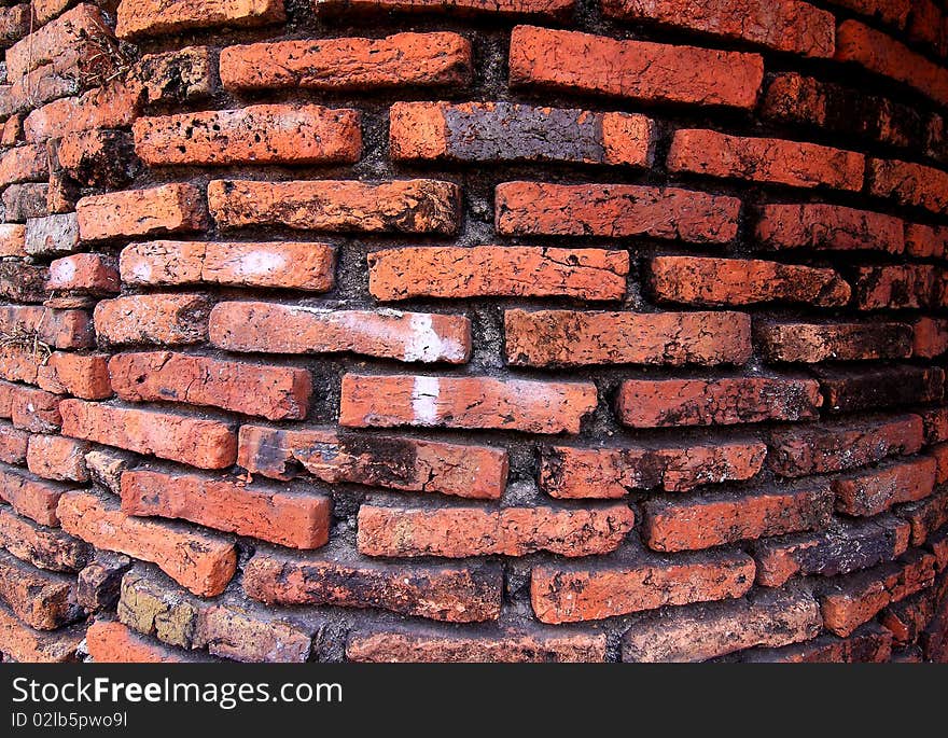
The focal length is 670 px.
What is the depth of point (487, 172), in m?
0.537
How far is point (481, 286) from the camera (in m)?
0.522
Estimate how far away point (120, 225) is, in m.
0.596
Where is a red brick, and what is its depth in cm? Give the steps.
Pixel: (490, 530)
Endpoints: (359, 532), (630, 528)
Span in the image = √((630 − 359)² + (532 − 528)²) = 271 px
Real span ≈ 21.5 cm
Distance = focal length × real span / span in the image = 670 × 21.5 / 271 = 53.2 cm
